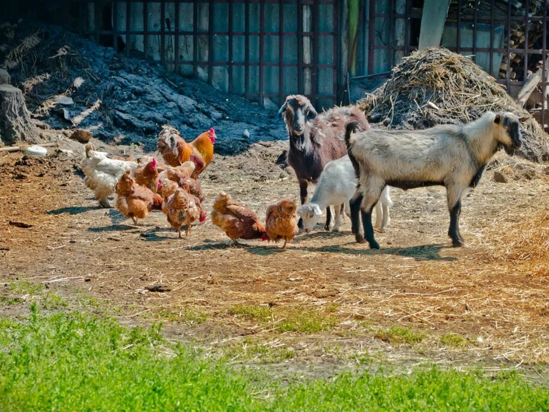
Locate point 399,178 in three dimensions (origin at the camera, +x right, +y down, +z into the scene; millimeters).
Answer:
(1407, -309, 9625)

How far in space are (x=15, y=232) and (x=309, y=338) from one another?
484 cm

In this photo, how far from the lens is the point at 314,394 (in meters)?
5.01

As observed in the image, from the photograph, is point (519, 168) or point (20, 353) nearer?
point (20, 353)

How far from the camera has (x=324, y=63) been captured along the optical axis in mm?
19432

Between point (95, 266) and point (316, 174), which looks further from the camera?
point (316, 174)

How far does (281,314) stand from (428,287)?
160 centimetres

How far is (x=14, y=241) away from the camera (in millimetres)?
9343

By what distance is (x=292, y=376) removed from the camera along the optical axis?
5472mm

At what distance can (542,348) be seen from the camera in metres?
6.01

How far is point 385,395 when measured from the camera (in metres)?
4.99

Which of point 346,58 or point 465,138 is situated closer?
point 465,138

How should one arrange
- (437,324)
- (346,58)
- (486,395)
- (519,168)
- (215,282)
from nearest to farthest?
(486,395) → (437,324) → (215,282) → (519,168) → (346,58)

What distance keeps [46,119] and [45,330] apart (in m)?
11.1

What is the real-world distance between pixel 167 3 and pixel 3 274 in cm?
1271

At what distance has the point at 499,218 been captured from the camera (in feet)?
35.7

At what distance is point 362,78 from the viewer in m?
19.0

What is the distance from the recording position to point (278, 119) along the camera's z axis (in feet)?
60.8

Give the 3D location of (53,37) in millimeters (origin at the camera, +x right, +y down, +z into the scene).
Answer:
(-4839, -3696, 18760)

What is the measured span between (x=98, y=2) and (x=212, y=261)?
41.2ft

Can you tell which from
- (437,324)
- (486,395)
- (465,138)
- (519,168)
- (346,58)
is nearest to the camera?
(486,395)

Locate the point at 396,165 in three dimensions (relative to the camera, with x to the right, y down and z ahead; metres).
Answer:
(1.36, -0.46, 9.56)

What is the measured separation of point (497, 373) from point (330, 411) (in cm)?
137
